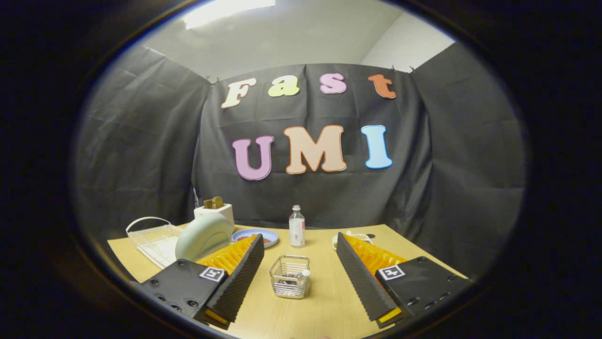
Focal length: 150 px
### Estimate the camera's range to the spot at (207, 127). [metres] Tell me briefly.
Relative to the camera, the spot at (207, 127) sits at a depth of 1.029 metres.

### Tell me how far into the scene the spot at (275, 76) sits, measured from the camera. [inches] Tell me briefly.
The z-distance from the camera to the spot at (275, 76) is 38.6 inches.

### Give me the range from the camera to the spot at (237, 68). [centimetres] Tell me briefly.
Looking through the camera, the spot at (237, 68) is about 104.4 centimetres away.

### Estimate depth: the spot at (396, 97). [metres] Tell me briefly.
The depth of the spot at (396, 97) is 0.839 metres.

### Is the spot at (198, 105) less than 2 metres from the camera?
Yes.

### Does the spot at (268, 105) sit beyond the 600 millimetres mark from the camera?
Yes.

